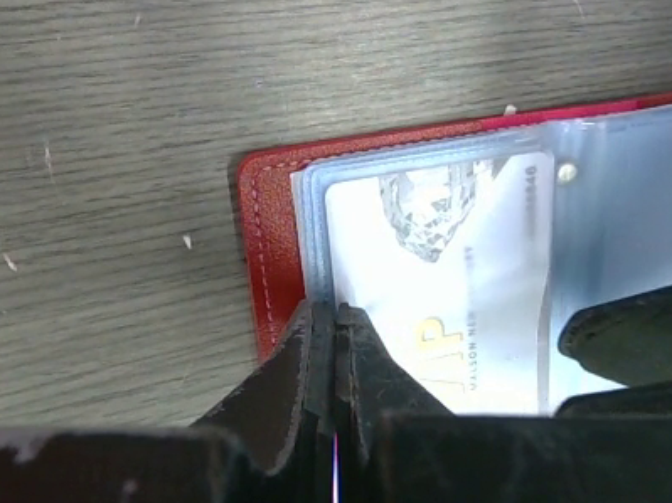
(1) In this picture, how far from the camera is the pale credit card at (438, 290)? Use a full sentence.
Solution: From the viewpoint of this photo, the pale credit card at (438, 290) is 161 millimetres away.
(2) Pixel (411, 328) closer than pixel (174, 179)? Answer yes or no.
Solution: No.
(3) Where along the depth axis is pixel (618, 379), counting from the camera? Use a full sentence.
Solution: Looking through the camera, pixel (618, 379) is about 161 millimetres away.
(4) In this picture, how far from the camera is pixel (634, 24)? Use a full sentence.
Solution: Pixel (634, 24) appears at a camera distance of 159 millimetres.
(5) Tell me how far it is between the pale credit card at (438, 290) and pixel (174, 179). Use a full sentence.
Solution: The distance from the pale credit card at (438, 290) to pixel (174, 179) is 68 millimetres.
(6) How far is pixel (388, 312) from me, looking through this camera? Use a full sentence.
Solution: Measured from the camera, pixel (388, 312) is 158 millimetres away.
